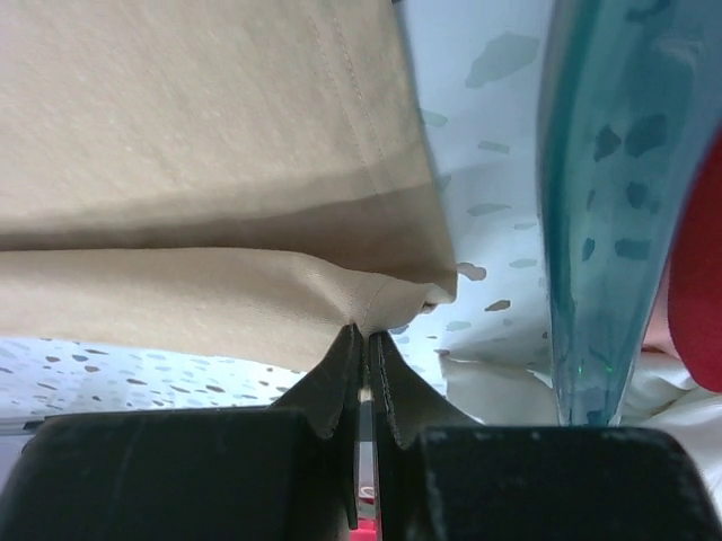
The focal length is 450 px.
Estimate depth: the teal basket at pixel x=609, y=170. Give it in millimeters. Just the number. 135
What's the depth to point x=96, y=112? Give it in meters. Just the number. 0.147
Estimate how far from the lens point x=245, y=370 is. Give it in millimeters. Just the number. 352
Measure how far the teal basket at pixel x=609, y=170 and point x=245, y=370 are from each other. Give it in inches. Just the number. 11.7
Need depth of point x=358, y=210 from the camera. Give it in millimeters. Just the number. 176
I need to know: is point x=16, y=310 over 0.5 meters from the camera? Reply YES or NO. NO.
